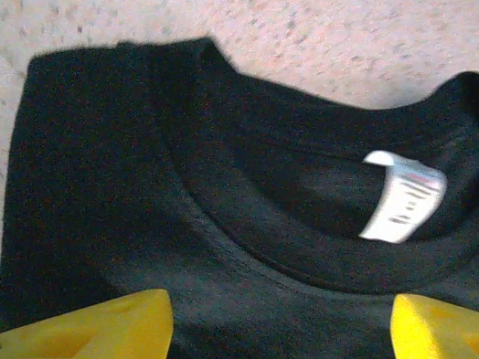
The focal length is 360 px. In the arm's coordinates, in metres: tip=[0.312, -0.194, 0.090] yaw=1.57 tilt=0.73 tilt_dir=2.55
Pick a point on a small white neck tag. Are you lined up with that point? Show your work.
Small white neck tag: pixel (415, 188)
Where the gripper would land if lowered straight down: (239, 290)
Offset right in the picture ≈ 0.062 m
Offset up in the picture ≈ 0.035 m
Picture right, in the arm's axes = (cos(yaw), sin(yaw)) = (cos(1.57), sin(1.57)) = (0.001, 1.000)
Picture up, in the arm's axes = (-sin(yaw), cos(yaw)) = (-1.000, 0.001)
Move = offset right × picture right + offset up × picture up = 0.062 × (0.001, 1.000) + 0.035 × (-1.000, 0.001) = (-0.035, 0.062) m
New position = tip + move = (0.312, -0.194) + (-0.035, 0.062) = (0.277, -0.132) m
Length of the move = √((-0.035)² + 0.062²) = 0.071 m
Lined up (within 0.02 m)? 0.071 ≥ 0.02, so no
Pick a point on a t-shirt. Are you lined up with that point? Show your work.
T-shirt: pixel (183, 174)
Where the gripper would land if lowered straight down: (239, 290)
Offset right in the picture ≈ -0.020 m
Offset up in the picture ≈ 0.039 m
Picture right, in the arm's axes = (cos(yaw), sin(yaw)) = (cos(1.57), sin(1.57)) = (0.001, 1.000)
Picture up, in the arm's axes = (-sin(yaw), cos(yaw)) = (-1.000, 0.001)
Move = offset right × picture right + offset up × picture up = -0.020 × (0.001, 1.000) + 0.039 × (-1.000, 0.001) = (-0.039, -0.020) m
New position = tip + move = (0.312, -0.194) + (-0.039, -0.020) = (0.273, -0.214) m
Length of the move = √((-0.039)² + (-0.020)²) = 0.044 m
Lined up (within 0.02 m)? 0.044 ≥ 0.02, so no
